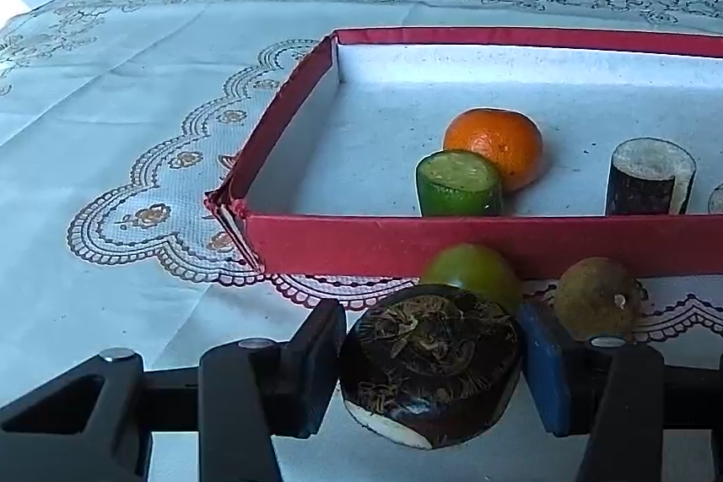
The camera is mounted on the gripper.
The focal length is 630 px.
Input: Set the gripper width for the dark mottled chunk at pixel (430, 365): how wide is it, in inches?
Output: 1.6 in
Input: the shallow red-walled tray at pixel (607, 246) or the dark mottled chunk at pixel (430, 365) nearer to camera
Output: the dark mottled chunk
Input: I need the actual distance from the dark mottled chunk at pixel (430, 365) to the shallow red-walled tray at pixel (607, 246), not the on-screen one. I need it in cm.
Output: 10.5 cm
